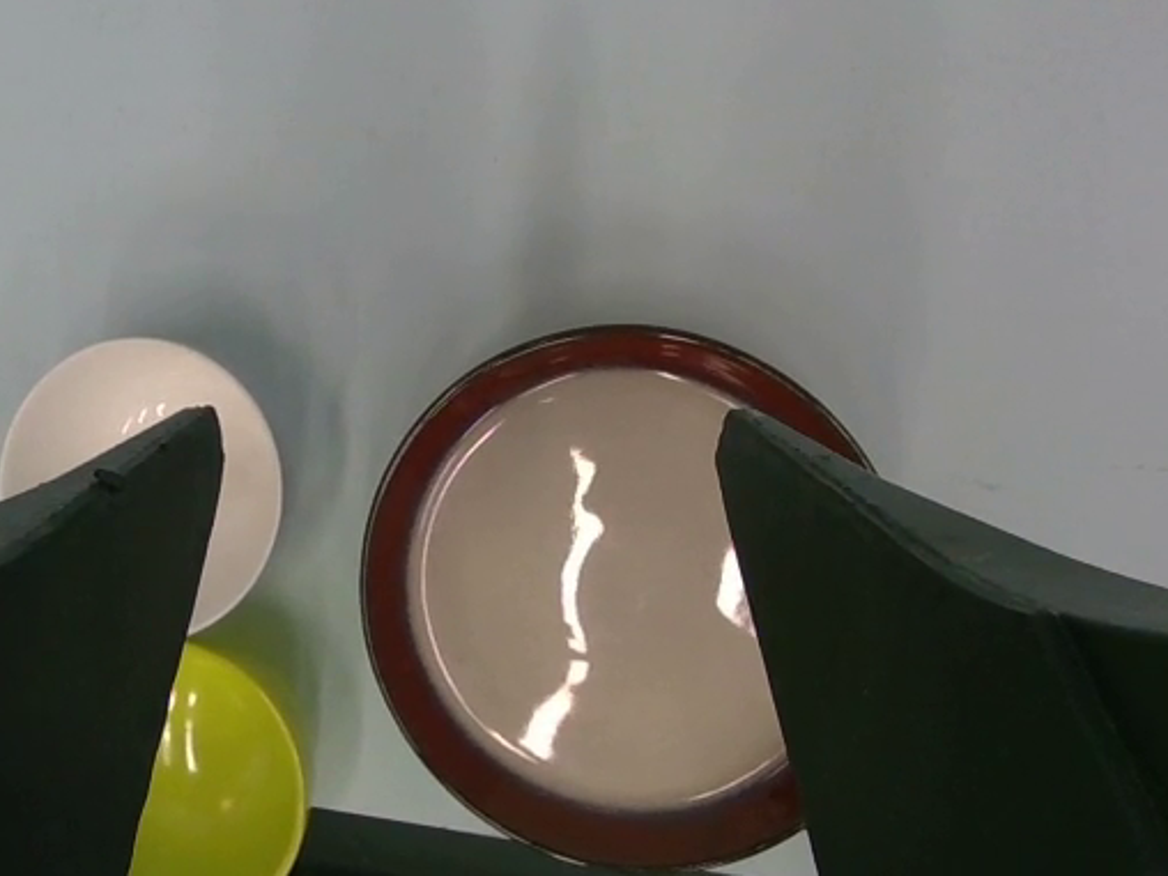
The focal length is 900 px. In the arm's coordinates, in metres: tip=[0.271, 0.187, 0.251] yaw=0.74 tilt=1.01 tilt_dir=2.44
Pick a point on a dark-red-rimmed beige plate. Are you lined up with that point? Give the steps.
Dark-red-rimmed beige plate: at (569, 667)
Where the gripper would land if lowered vertically: (576, 415)
Offset right in the picture ≈ -0.006 m
Offset up in the picture ≈ -0.101 m
Picture right, in the arm's axes = (cos(yaw), sin(yaw)) = (cos(0.74), sin(0.74)) = (0.738, 0.674)
Picture up, in the arm's axes = (-sin(yaw), cos(yaw)) = (-0.674, 0.738)
Move = offset right × picture right + offset up × picture up = -0.006 × (0.738, 0.674) + (-0.101) × (-0.674, 0.738) = (0.064, -0.079) m
New position = tip + move = (0.271, 0.187) + (0.064, -0.079) = (0.335, 0.108) m
Distance to move = √(0.064² + (-0.079)²) = 0.102 m
Lined up (within 0.02 m)? 0.102 ≥ 0.02, so no
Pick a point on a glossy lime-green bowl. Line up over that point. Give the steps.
Glossy lime-green bowl: at (226, 796)
Where the gripper would land if lowered vertically: (576, 415)
Offset right in the picture ≈ -0.147 m
Offset up in the picture ≈ -0.158 m
Picture right, in the arm's axes = (cos(yaw), sin(yaw)) = (cos(0.74), sin(0.74)) = (0.738, 0.674)
Picture up, in the arm's axes = (-sin(yaw), cos(yaw)) = (-0.674, 0.738)
Move = offset right × picture right + offset up × picture up = -0.147 × (0.738, 0.674) + (-0.158) × (-0.674, 0.738) = (-0.002, -0.216) m
New position = tip + move = (0.271, 0.187) + (-0.002, -0.216) = (0.269, -0.029) m
Distance to move = √((-0.002)² + (-0.216)²) = 0.216 m
Lined up to begin with (within 0.02 m)? 0.216 ≥ 0.02, so no
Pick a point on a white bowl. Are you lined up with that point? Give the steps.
White bowl: at (113, 387)
Where the gripper would land if lowered vertically: (576, 415)
Offset right in the picture ≈ -0.190 m
Offset up in the picture ≈ 0.012 m
Picture right, in the arm's axes = (cos(yaw), sin(yaw)) = (cos(0.74), sin(0.74)) = (0.738, 0.674)
Picture up, in the arm's axes = (-sin(yaw), cos(yaw)) = (-0.674, 0.738)
Move = offset right × picture right + offset up × picture up = -0.190 × (0.738, 0.674) + 0.012 × (-0.674, 0.738) = (-0.148, -0.119) m
New position = tip + move = (0.271, 0.187) + (-0.148, -0.119) = (0.123, 0.068) m
Distance to move = √((-0.148)² + (-0.119)²) = 0.190 m
Lined up (within 0.02 m)? 0.190 ≥ 0.02, so no
